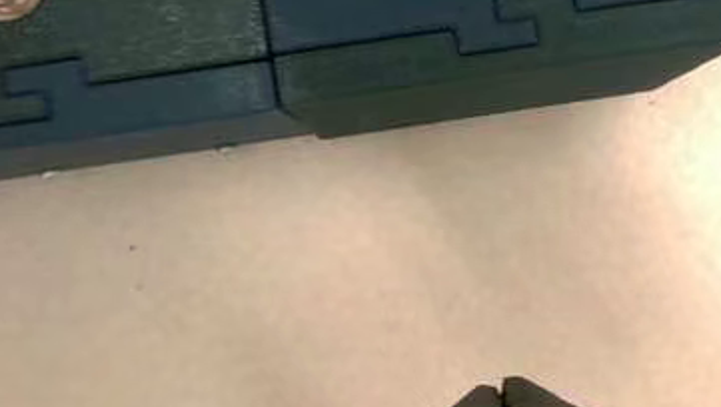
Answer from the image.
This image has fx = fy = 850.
If you measured straight from pixel (x=690, y=184) to pixel (x=586, y=140) with a ruler, what would you get?
=> 3.5 cm
Can you tell how far pixel (x=30, y=218) is from the camera?
=> 26.7 cm
pixel (x=670, y=188) further than 60 cm from cam
Answer yes or no.
=> No
distance from pixel (x=382, y=390) to pixel (x=692, y=244)?
=> 10.6 cm
How far is pixel (x=30, y=218) away from pixel (x=670, y=188)?
=> 19.5 cm
